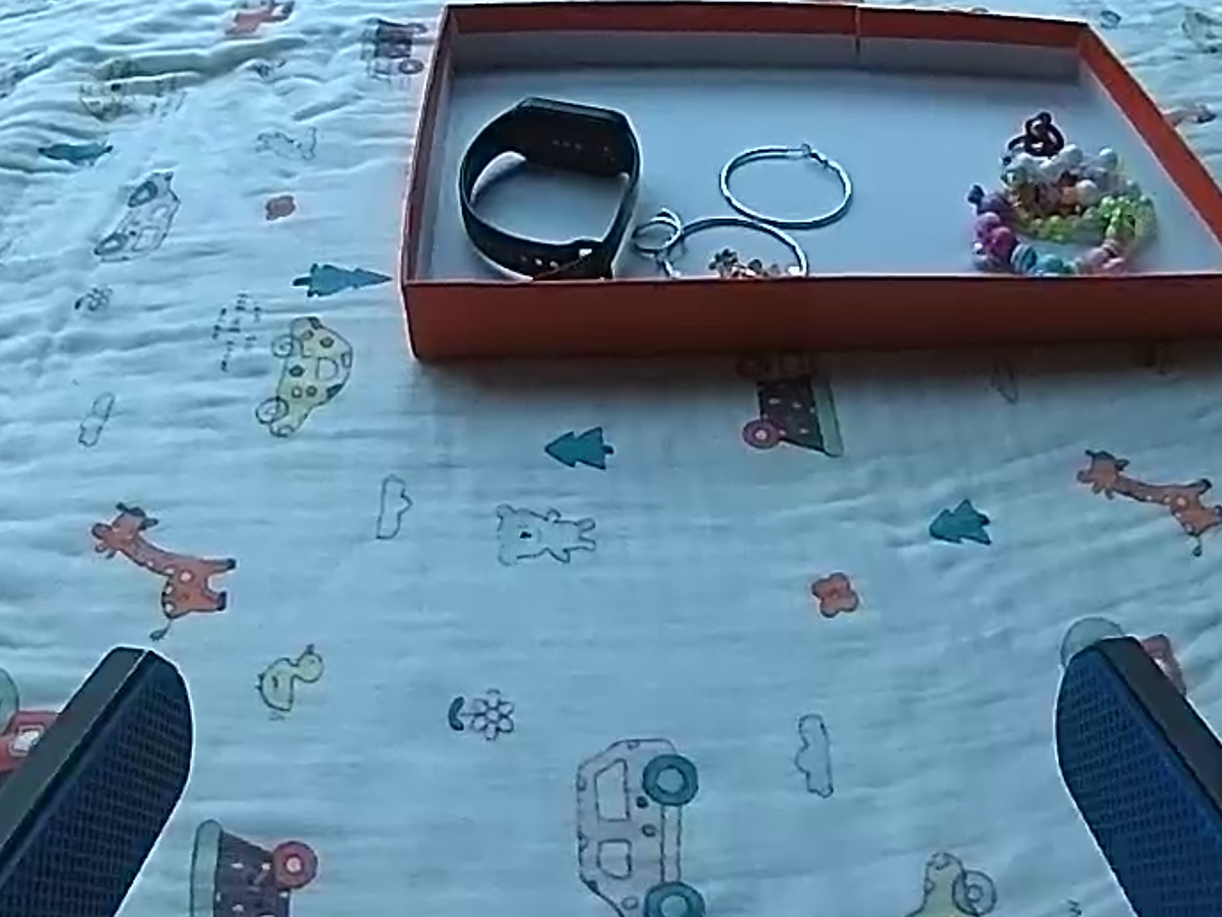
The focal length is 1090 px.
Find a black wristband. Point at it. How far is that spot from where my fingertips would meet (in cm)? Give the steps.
Where the fingertips would meet: pixel (617, 622), depth ~ 13.1 cm
Black wristband: pixel (551, 134), depth ~ 40.2 cm
Forward = object depth - fingertip depth = 40.2 - 13.1 = 27.1 cm
Right of the fingertips ~ -2.5 cm
Down from the fingertips ~ -11.1 cm
Straight-line distance = sqrt(forward**2 + right**2 + down**2) = sqrt(27.1**2 + (-2.5)**2 + (-11.1)**2) = 29.4 cm
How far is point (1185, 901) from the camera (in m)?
0.074
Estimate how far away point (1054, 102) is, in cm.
46.6
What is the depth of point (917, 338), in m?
0.343
